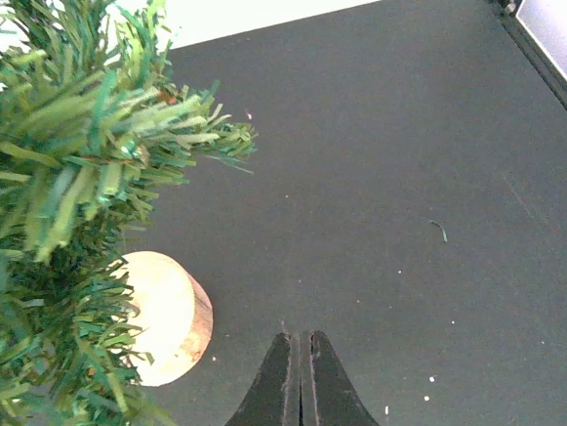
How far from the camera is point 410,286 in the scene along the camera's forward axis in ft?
1.02

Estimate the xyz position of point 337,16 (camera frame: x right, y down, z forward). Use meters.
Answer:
(0.067, -0.246, 0.479)

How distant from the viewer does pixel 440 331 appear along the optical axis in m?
0.29

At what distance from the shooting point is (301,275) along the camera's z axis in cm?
32.8

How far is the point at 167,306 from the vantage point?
272mm

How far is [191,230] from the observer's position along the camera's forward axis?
36.2 cm

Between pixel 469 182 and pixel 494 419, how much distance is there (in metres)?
0.20

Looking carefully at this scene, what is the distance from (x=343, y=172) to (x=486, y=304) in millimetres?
169

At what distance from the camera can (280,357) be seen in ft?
0.25

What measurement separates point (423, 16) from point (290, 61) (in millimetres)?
173

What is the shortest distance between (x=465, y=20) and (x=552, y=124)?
172 millimetres

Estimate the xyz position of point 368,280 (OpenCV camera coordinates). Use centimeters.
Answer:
(7.1, 5.7, 31.8)

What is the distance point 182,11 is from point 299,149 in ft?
0.73

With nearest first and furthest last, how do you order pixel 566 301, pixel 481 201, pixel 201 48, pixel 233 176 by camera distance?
pixel 566 301, pixel 481 201, pixel 233 176, pixel 201 48

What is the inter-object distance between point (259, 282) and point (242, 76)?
0.25 m

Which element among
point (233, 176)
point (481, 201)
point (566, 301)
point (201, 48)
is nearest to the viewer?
point (566, 301)

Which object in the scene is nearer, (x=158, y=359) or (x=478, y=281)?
(x=158, y=359)

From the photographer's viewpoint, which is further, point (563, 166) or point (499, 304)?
point (563, 166)

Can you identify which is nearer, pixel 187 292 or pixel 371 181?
pixel 187 292

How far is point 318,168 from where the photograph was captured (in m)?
0.38

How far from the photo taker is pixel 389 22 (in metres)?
0.46

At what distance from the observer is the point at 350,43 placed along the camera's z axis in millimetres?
455

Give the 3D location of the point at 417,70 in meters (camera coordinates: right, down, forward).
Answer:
(0.148, -0.158, 0.423)
